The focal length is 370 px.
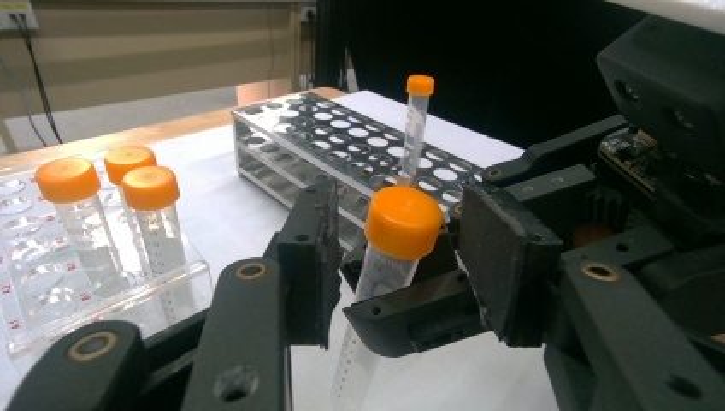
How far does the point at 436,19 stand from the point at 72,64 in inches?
48.37

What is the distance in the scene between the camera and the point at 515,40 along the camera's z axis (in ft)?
3.396

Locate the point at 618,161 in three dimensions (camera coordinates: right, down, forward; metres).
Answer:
(0.085, -0.014, 0.121)

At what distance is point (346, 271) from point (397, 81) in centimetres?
138.5

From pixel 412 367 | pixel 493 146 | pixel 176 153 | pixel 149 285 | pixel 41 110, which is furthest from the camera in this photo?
pixel 41 110

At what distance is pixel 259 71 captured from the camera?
5.577 feet

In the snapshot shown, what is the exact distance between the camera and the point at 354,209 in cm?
28.6

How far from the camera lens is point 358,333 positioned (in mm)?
116

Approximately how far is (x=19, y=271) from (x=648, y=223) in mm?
257

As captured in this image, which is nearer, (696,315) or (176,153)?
(696,315)

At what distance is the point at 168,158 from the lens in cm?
40.9

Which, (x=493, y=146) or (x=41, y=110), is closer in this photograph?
(x=493, y=146)

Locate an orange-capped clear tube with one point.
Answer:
(389, 266)

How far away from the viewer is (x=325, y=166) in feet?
0.930

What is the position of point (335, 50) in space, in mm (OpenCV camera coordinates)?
(-101, -632, 1522)

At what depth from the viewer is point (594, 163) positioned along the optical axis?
137mm

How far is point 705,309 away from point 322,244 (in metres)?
0.096

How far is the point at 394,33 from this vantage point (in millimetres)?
1346
